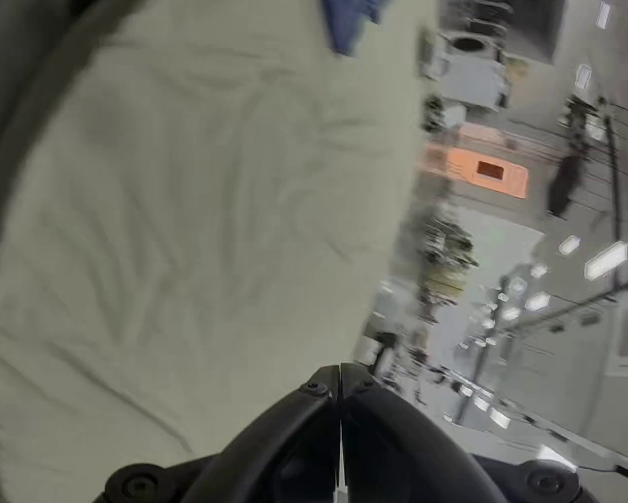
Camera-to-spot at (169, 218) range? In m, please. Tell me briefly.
Roughly 0.27 m.
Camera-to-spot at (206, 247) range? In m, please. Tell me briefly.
Roughly 0.32 m.
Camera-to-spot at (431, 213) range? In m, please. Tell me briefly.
Roughly 6.10 m.
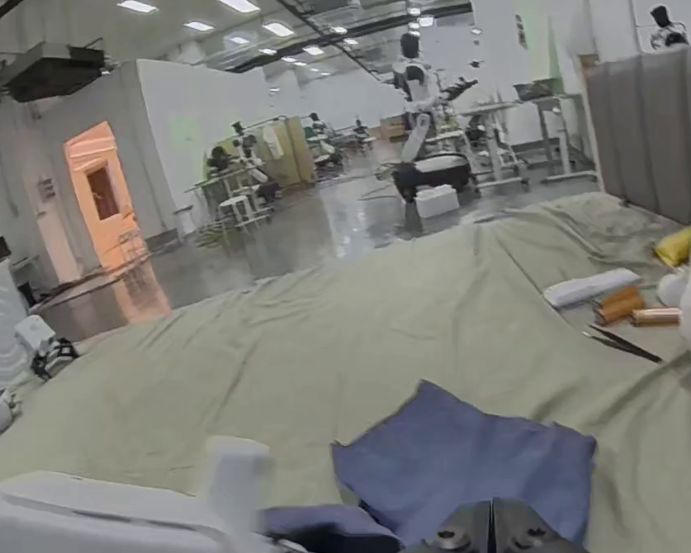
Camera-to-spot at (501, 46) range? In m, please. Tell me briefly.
Roughly 5.38 m.
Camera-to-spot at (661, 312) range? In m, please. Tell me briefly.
Roughly 0.51 m.
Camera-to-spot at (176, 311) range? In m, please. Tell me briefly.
Roughly 1.36 m.
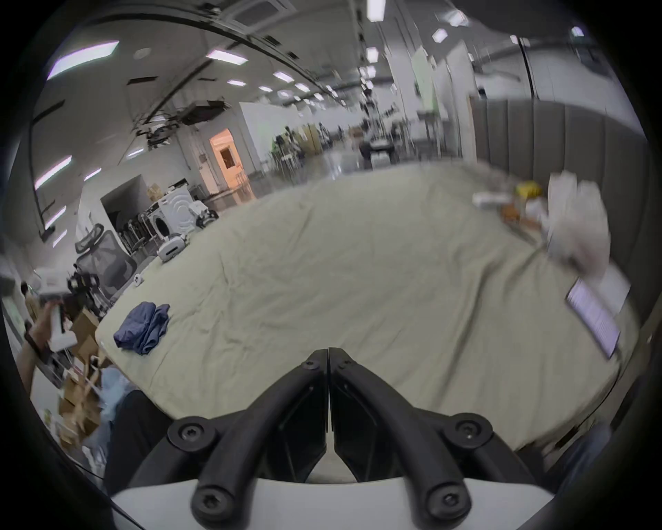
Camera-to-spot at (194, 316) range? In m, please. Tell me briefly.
Roughly 0.38 m.
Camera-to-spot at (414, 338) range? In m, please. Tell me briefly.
Roughly 0.24 m.
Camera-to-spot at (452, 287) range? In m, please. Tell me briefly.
Roughly 0.28 m.
